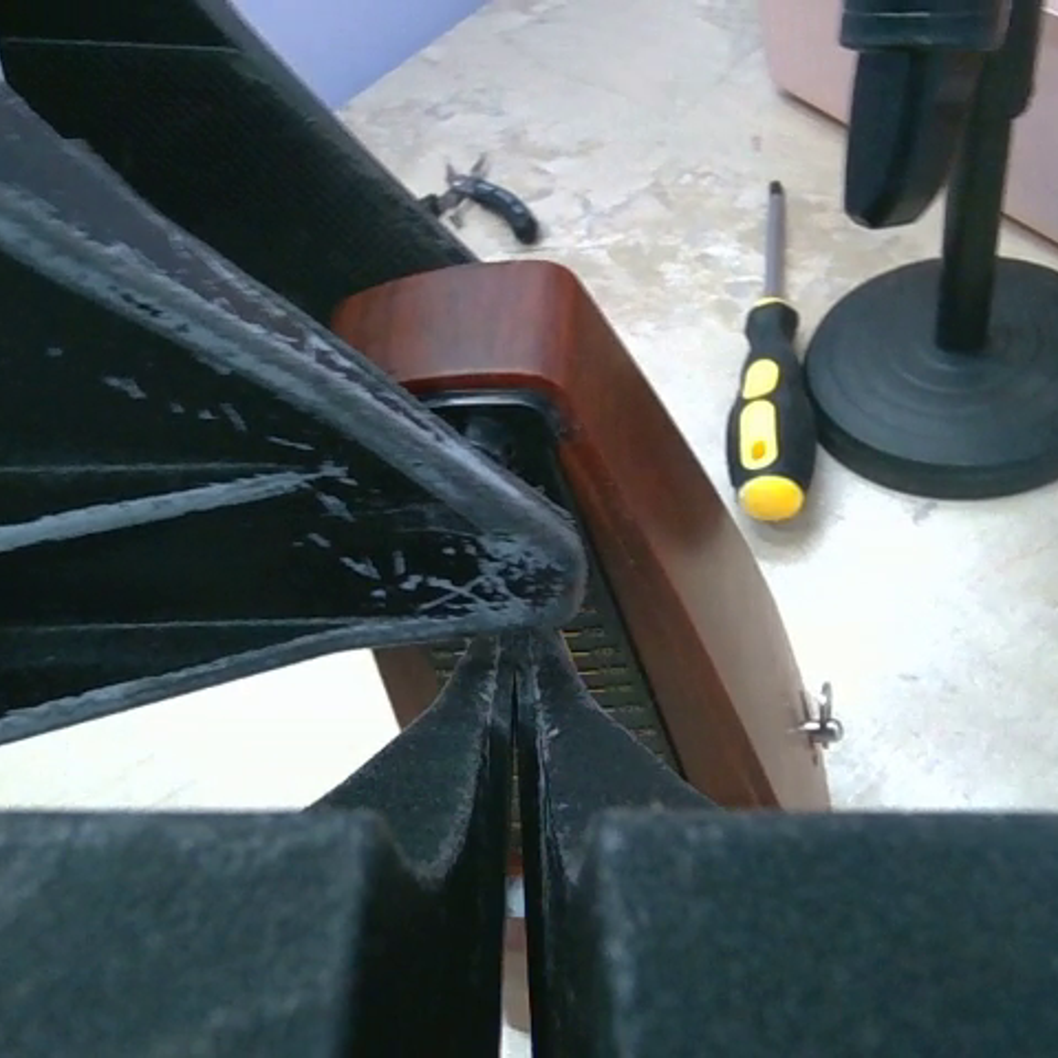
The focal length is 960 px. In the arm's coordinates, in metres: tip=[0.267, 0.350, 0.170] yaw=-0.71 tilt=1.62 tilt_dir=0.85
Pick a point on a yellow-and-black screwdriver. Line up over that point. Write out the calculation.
Yellow-and-black screwdriver: at (770, 419)
Going straight down, the gripper lands at: (684, 960)
Gap right in the image ≈ 0.054 m
Gap up in the image ≈ 0.158 m
Image right, in the arm's axes = (cos(yaw), sin(yaw)) = (cos(-0.71), sin(-0.71)) = (0.758, -0.652)
Image up, in the arm's axes = (-sin(yaw), cos(yaw)) = (0.652, 0.758)
Move = gap right × image right + gap up × image up = 0.054 × (0.758, -0.652) + 0.158 × (0.652, 0.758) = (0.144, 0.085) m
New position = tip + move = (0.267, 0.350) + (0.144, 0.085) = (0.411, 0.435) m
Length of the move = √(0.144² + 0.085²) = 0.167 m
Lined up to begin with (within 0.02 m)? 0.167 ≥ 0.02, so no
